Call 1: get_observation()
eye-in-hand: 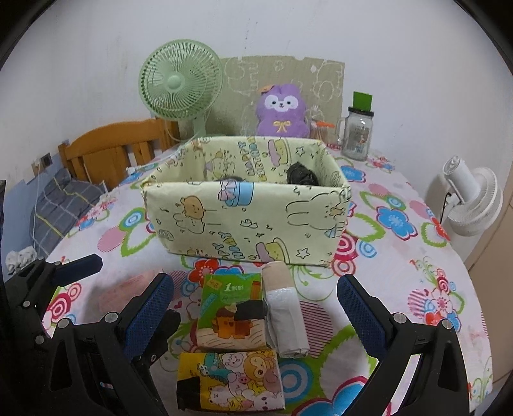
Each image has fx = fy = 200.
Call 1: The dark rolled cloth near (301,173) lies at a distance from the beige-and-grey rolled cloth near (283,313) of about 6.6 inches.
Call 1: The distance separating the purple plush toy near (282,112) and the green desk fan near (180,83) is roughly 10.4 inches.
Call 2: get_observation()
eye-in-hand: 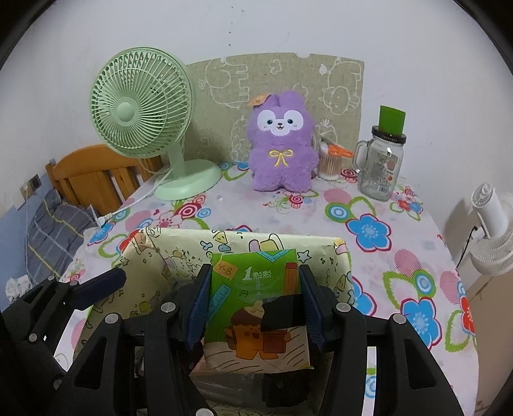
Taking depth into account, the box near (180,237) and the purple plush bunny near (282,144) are 10.2 inches apart.
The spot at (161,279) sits 7.7 inches from the camera.
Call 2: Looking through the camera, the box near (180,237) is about 6.8 inches away.
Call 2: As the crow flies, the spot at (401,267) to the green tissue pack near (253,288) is 9.8 inches.
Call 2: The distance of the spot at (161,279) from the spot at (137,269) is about 1.5 inches.
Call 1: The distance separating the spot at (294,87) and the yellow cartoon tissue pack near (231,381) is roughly 25.1 inches.
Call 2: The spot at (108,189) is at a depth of 25.5 inches.
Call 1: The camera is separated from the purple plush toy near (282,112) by 17.9 inches.
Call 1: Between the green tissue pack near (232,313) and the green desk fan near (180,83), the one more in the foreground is the green tissue pack.
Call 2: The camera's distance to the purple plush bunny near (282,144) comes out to 13.5 inches.
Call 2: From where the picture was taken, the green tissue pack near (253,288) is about 4.0 inches away.
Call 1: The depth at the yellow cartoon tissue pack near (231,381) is 3.9 inches.
